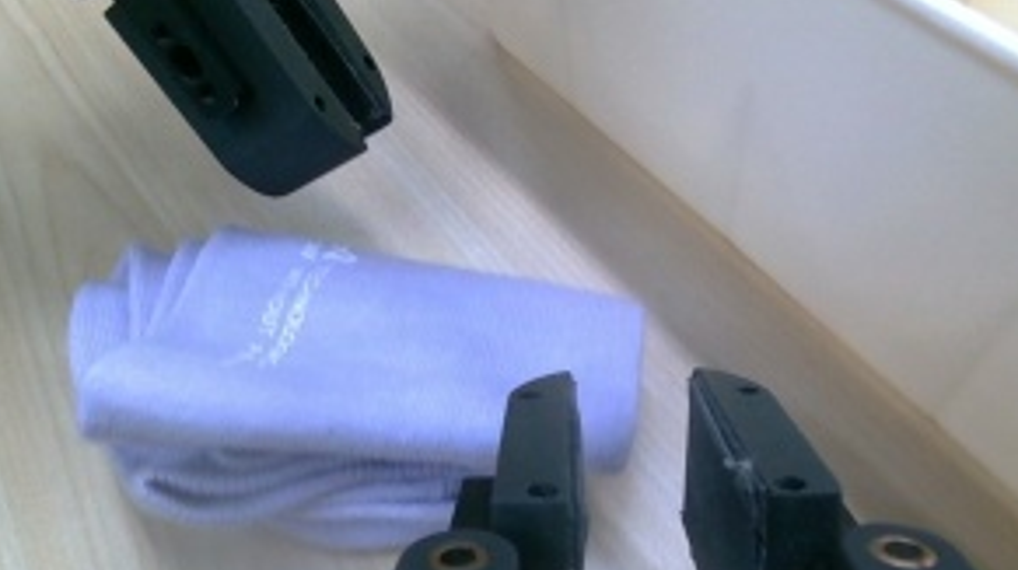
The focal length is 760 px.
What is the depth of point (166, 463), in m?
0.134
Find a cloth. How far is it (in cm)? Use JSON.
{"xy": [302, 365], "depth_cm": 12.7}
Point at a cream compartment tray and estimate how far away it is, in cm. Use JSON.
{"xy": [991, 152], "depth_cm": 9.8}
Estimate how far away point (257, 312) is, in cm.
13.2
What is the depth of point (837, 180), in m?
0.126
